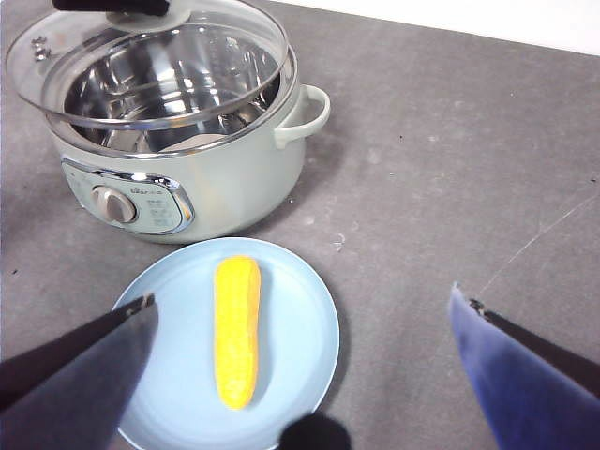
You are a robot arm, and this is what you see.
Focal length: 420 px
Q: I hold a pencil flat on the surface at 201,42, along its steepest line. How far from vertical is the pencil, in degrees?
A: 4
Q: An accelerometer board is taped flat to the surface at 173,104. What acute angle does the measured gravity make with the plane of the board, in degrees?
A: 31
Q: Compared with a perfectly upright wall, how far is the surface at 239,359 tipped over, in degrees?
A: 80
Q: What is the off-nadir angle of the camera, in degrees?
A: 38
